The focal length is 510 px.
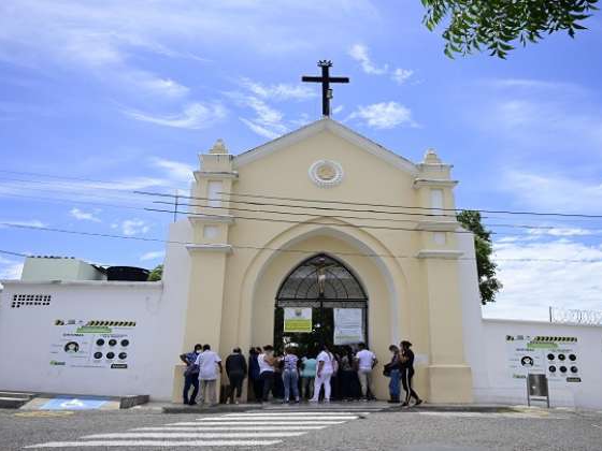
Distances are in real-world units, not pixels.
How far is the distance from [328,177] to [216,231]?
3.60m

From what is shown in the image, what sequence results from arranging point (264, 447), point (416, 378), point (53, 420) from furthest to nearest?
point (416, 378), point (53, 420), point (264, 447)

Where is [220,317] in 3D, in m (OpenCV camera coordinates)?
(-2.02, 2.34, 13.03)

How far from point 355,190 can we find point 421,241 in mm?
2409

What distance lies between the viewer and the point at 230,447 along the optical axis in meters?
5.77

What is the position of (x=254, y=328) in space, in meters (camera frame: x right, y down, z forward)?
(-1.29, 2.86, 14.23)

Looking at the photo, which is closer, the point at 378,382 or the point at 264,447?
the point at 264,447

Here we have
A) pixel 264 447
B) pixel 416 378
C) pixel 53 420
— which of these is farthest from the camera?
pixel 416 378

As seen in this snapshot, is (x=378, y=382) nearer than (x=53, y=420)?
No

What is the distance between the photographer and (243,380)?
12.6 meters

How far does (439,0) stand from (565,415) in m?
9.08

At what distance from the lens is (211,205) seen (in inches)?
551

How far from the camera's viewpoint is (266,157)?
14937 mm

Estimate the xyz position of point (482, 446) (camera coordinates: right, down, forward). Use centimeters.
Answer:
(220, 268, 604)

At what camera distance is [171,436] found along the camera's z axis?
21.6 feet

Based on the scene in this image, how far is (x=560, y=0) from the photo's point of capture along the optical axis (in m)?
4.01

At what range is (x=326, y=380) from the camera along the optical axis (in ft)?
40.5

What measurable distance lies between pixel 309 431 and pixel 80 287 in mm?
8917

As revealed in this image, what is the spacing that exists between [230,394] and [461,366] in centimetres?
584

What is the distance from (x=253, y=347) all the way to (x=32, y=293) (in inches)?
233

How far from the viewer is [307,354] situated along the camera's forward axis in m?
14.1

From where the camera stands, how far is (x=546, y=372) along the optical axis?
13153 millimetres

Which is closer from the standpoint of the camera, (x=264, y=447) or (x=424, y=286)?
(x=264, y=447)
